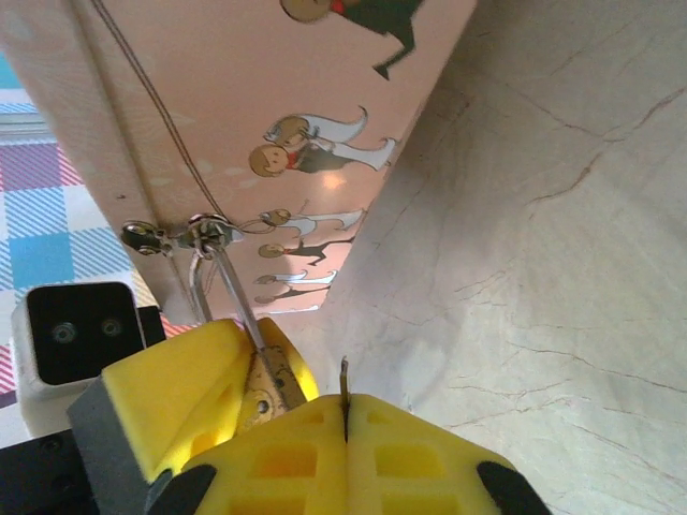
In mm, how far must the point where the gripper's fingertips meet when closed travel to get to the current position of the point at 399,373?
153

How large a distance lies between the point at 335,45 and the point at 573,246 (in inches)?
3.57

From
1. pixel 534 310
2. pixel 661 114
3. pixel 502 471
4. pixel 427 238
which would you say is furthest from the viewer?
pixel 427 238

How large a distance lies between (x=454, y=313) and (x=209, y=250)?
0.106 m

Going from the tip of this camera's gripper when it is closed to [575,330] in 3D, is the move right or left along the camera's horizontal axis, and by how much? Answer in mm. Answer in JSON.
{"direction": "right", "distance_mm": 72}

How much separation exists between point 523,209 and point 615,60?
49mm

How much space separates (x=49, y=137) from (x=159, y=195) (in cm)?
83.4

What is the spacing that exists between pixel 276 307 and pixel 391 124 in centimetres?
13.2

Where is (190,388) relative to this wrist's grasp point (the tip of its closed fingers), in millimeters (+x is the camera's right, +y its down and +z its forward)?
(-39, -3, 12)

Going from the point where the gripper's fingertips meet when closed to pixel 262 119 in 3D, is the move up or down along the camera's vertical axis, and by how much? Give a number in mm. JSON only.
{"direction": "up", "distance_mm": 68}

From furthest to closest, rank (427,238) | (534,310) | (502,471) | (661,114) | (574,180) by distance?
(427,238) > (534,310) > (574,180) > (661,114) > (502,471)

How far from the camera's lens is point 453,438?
7.2 cm

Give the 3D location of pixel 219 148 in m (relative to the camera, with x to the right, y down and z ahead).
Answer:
(-0.030, -0.028, 0.106)

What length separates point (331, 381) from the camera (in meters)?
0.346

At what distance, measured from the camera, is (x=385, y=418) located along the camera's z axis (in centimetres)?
7.9

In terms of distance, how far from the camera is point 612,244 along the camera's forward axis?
4.51 inches

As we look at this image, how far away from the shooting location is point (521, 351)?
0.152 metres

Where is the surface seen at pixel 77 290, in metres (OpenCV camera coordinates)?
(-0.109, 0.013, 0.175)

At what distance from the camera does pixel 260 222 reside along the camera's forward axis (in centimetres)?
14.0

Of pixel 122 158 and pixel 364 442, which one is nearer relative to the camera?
pixel 364 442

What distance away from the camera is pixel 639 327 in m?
0.112

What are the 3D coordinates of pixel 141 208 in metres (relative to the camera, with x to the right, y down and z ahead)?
(-0.057, -0.015, 0.121)

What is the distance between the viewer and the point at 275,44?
83mm

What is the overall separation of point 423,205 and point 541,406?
94mm

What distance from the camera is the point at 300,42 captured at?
3.30 inches

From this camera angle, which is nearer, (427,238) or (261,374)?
(261,374)

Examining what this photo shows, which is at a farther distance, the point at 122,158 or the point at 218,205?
the point at 218,205
